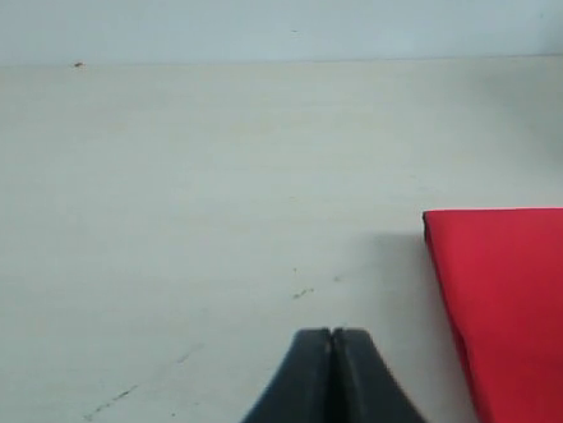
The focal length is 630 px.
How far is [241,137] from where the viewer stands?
1.761 ft

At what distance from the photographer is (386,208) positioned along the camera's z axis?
0.440m

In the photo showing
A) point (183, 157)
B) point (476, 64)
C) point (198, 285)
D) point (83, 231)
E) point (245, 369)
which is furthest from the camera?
point (476, 64)

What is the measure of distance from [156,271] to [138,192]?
3.73 inches

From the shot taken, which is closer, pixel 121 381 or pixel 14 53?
pixel 121 381

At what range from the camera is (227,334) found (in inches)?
13.99

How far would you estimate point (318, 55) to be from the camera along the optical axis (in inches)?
25.93

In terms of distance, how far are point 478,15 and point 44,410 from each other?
0.526 m

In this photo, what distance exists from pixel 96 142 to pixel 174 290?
0.690ft

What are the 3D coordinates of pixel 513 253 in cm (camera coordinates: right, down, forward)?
(13.8, 2.5, 36.5)

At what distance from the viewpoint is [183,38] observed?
0.658 meters

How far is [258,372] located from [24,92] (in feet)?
1.423

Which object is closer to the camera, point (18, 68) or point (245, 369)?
point (245, 369)

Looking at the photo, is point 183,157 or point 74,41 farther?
point 74,41

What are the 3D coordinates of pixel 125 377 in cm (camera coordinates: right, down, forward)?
(-8.0, 8.6, 33.6)

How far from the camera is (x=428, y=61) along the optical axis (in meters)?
0.643

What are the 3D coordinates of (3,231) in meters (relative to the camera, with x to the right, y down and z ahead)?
(-0.189, 0.014, 0.449)

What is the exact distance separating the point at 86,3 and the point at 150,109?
0.142m

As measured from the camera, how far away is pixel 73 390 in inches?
13.10

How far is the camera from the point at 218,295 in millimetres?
381

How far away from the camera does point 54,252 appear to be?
42.6 cm

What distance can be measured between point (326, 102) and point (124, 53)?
23.3 centimetres

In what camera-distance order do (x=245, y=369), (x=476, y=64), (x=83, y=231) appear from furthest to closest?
(x=476, y=64) > (x=83, y=231) > (x=245, y=369)
